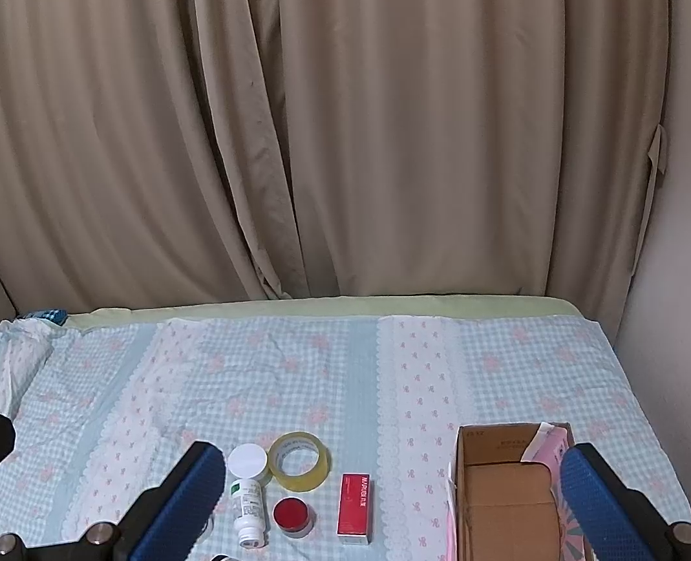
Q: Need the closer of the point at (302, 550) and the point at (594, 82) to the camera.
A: point at (302, 550)
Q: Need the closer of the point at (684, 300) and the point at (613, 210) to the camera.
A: point at (684, 300)
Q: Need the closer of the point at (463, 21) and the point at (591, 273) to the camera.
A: point at (463, 21)
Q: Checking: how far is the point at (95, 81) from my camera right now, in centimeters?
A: 73.5
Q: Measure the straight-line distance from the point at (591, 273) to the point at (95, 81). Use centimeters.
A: 141.4
